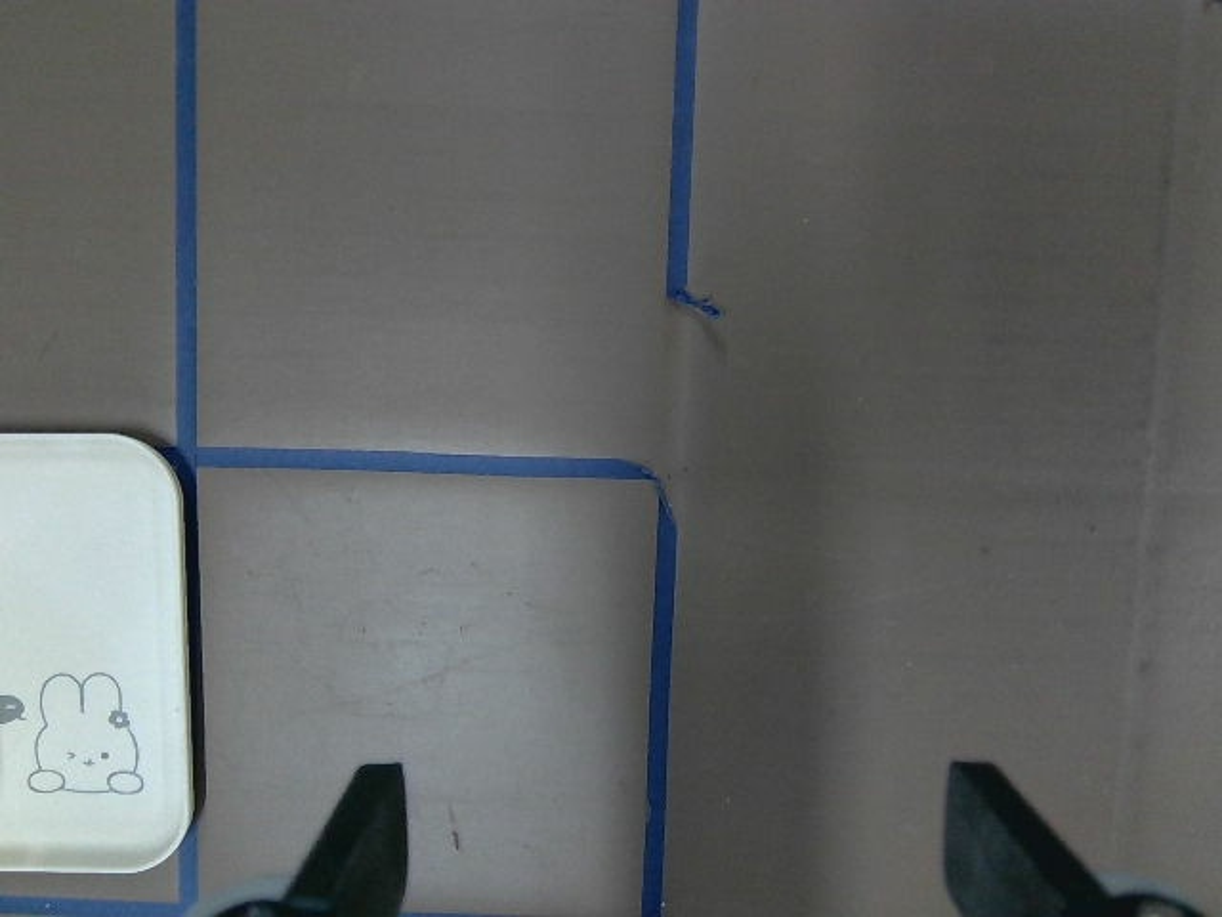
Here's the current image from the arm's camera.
If only the right half of the picture were blacked out, would the line-drawn rabbit be mostly blacked out too? -> no
If the image were rotated by two quarter turns, would the line-drawn rabbit sit on the left or right? -> right
